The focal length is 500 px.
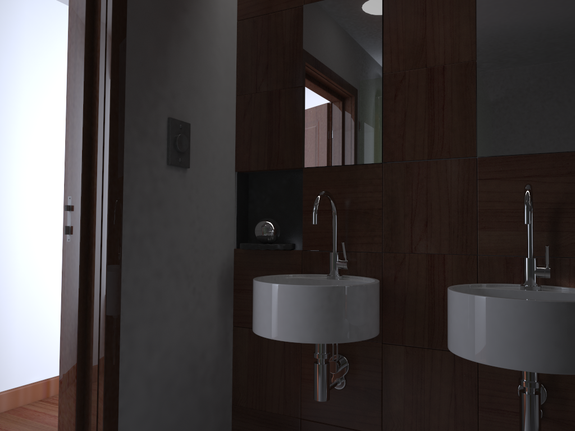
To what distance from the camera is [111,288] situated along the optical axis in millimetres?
1479

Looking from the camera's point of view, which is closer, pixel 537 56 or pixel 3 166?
pixel 537 56

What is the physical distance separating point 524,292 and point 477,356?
345 mm

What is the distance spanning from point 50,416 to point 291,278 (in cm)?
182

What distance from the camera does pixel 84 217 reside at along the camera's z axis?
1.49 meters

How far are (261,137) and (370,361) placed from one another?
954mm

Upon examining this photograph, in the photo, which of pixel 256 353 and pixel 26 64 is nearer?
pixel 256 353

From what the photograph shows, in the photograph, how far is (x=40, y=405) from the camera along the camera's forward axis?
2897 millimetres

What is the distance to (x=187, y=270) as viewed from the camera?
5.88ft

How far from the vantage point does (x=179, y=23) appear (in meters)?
1.76

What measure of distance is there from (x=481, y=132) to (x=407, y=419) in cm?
99

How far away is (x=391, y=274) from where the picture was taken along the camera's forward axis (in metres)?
1.74

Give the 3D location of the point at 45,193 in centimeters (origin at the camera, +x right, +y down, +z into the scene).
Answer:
(-149, -14, 305)

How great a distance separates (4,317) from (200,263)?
165 centimetres

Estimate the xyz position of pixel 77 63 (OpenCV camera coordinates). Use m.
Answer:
(-0.64, -0.46, 1.51)

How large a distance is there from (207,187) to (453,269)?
0.94 meters

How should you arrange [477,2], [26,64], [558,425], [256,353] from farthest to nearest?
1. [26,64]
2. [256,353]
3. [477,2]
4. [558,425]

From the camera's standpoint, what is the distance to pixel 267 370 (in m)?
1.96

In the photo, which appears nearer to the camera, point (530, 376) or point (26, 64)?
point (530, 376)

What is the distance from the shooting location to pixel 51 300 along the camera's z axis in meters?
3.09

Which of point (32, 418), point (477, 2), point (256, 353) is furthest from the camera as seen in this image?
point (32, 418)

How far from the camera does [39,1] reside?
119 inches

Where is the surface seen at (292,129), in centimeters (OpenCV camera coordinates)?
(2, -33, 194)
